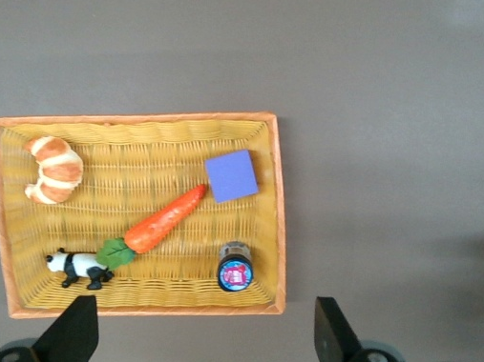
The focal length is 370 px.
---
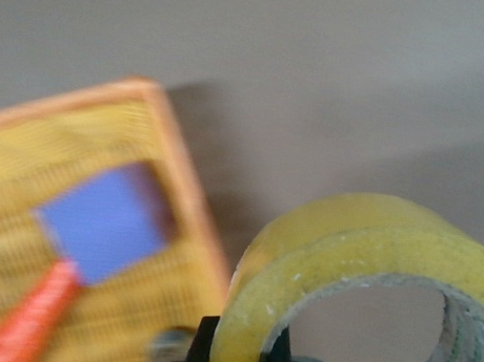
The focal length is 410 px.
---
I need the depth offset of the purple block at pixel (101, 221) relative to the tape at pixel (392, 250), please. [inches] About 6.1 inches.
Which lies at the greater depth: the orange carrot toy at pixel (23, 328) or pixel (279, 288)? The orange carrot toy at pixel (23, 328).
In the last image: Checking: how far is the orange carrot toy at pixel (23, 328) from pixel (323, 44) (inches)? About 12.3 inches.
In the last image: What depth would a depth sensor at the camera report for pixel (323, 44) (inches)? About 12.0 inches.
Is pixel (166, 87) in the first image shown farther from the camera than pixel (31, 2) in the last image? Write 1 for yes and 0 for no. 1
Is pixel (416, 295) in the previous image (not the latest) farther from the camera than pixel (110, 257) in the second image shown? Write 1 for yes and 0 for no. 1
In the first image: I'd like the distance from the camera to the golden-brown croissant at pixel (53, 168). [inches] About 19.7 inches.
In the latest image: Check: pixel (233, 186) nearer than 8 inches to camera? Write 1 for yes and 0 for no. 0
